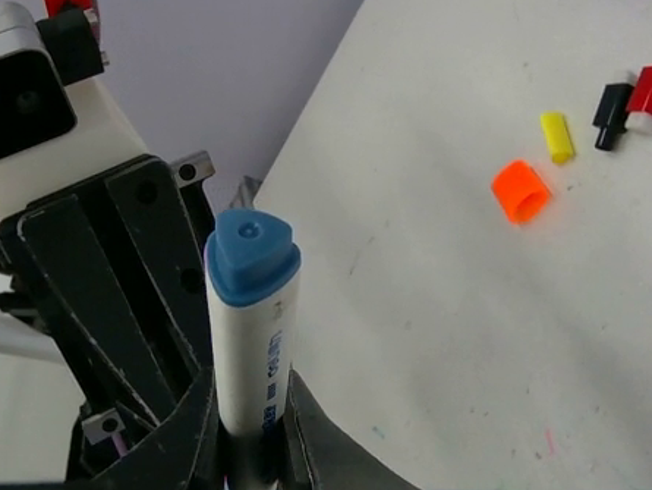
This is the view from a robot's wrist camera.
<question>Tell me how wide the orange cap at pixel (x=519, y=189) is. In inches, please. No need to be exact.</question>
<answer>It measures about 1 in.</answer>
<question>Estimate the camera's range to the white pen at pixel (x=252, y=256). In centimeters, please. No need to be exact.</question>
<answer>Roughly 8 cm from the viewpoint.</answer>
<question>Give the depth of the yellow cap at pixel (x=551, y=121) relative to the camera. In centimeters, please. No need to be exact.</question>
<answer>The depth is 33 cm.</answer>
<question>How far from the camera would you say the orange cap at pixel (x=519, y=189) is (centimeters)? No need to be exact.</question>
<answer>Somewhere near 33 cm.</answer>
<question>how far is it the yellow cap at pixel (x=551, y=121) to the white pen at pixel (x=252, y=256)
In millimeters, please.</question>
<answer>The distance is about 315 mm.</answer>
